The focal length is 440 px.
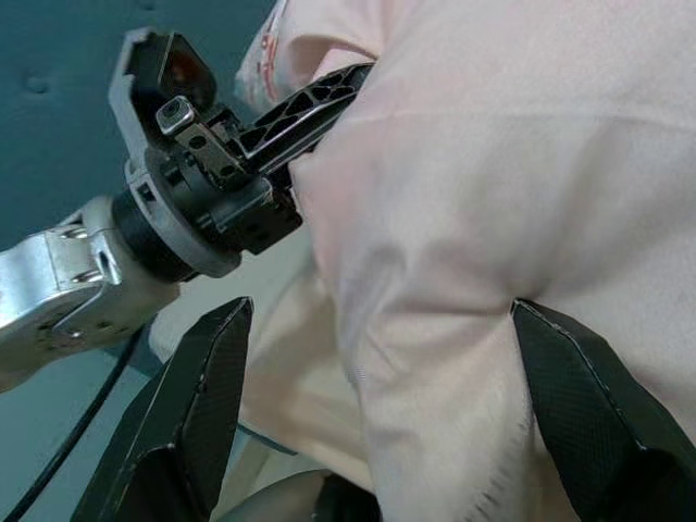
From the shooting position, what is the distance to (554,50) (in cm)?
9.1

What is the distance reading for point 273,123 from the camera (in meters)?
0.172

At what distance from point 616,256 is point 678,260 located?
0.010 meters

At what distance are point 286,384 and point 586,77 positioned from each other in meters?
0.270

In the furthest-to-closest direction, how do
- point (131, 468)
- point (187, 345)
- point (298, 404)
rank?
point (298, 404)
point (187, 345)
point (131, 468)

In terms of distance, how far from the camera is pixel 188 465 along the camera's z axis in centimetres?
6.9

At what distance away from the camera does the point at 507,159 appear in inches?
3.72

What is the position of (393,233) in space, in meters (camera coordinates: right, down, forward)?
(0.011, -0.006, 0.109)

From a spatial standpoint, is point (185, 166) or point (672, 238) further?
point (185, 166)

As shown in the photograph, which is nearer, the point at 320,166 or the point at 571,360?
the point at 571,360

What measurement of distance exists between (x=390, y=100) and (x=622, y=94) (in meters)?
0.053

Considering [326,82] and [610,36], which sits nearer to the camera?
[610,36]

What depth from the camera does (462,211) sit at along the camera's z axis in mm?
100

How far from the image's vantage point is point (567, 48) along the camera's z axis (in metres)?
0.090

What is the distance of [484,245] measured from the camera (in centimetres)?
10.0

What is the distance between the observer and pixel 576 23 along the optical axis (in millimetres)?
90

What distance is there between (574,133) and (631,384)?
0.159ft

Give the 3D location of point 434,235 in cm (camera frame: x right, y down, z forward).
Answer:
(2.0, -0.5, 10.1)

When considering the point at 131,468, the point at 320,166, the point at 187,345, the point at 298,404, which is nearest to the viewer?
the point at 131,468

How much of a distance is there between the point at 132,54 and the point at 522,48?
18.4 cm

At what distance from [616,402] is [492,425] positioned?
0.102ft

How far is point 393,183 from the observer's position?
0.112 m

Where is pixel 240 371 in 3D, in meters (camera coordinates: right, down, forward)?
(-0.025, 0.026, 0.100)
